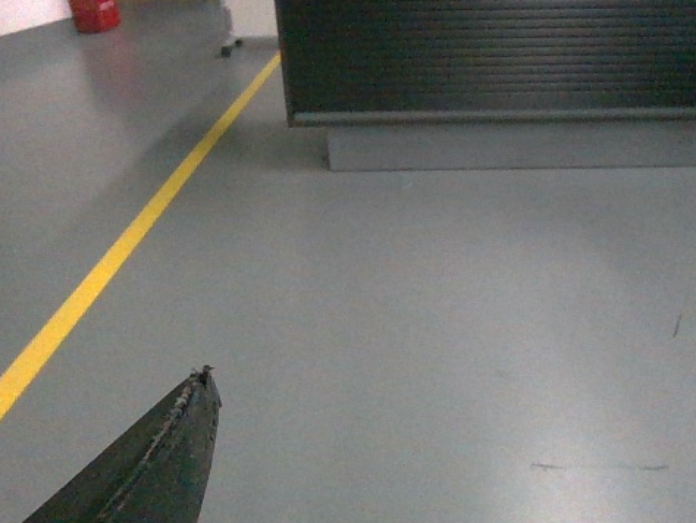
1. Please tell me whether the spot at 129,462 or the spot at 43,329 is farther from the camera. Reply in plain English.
Depth comparison of the spot at 129,462 and the spot at 43,329: the farther is the spot at 43,329.
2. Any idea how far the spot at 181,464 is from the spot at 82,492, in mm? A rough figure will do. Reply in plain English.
A straight line from the spot at 181,464 to the spot at 82,492 would be 15 mm long.
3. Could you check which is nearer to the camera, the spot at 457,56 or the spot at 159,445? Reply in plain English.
Between the spot at 457,56 and the spot at 159,445, the one more in the foreground is the spot at 159,445.
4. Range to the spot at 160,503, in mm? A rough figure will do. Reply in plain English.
The camera sees the spot at 160,503 at a depth of 83 mm.
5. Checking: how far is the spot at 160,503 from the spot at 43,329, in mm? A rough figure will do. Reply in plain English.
A string stretched from the spot at 160,503 to the spot at 43,329 would measure 1200 mm.
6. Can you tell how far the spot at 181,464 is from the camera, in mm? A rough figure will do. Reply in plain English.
Seen from the camera, the spot at 181,464 lies at a depth of 88 mm.
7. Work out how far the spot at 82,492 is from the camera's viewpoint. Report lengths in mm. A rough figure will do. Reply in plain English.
The spot at 82,492 has a depth from the camera of 75 mm.
